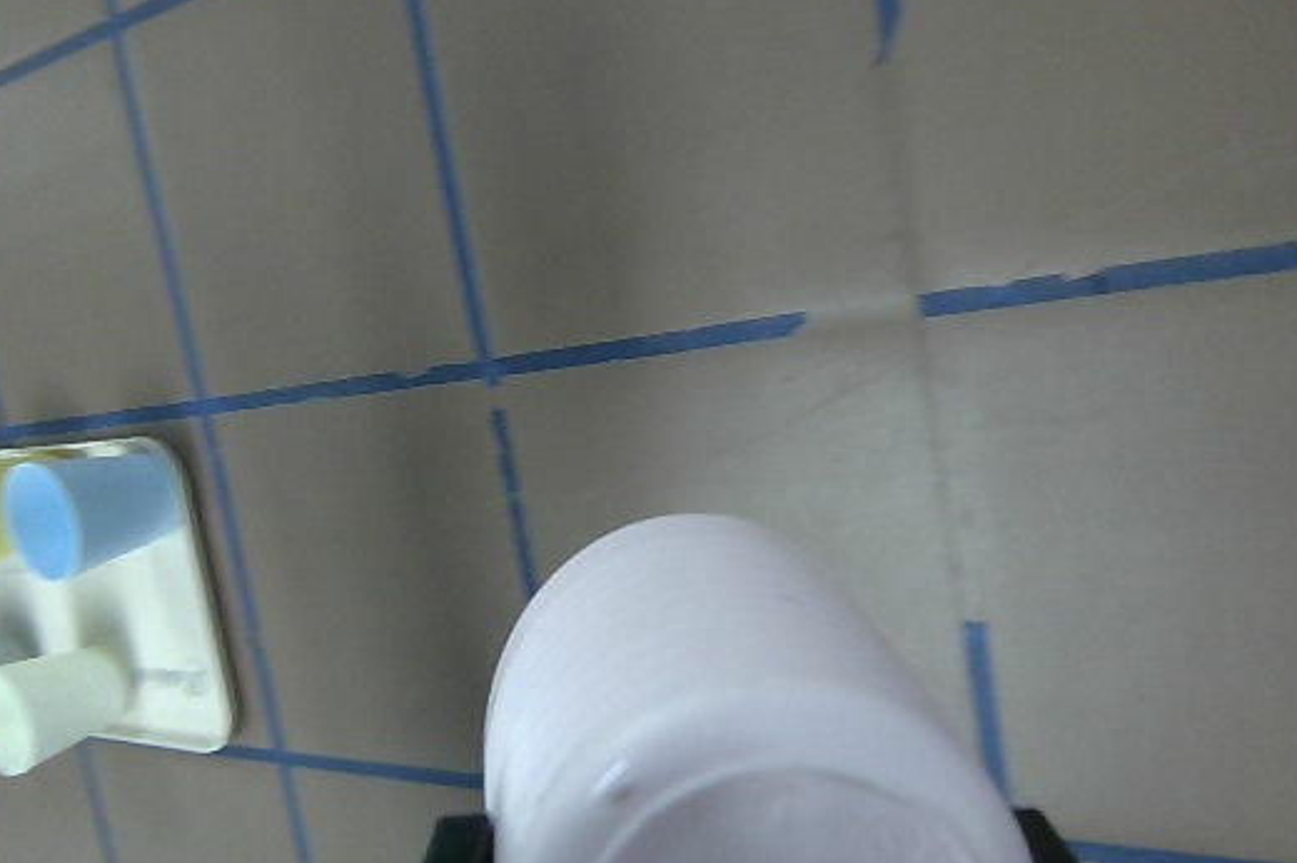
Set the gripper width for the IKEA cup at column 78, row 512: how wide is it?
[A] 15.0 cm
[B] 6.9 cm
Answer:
[B]
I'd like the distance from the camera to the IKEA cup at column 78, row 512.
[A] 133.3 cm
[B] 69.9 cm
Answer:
[B]
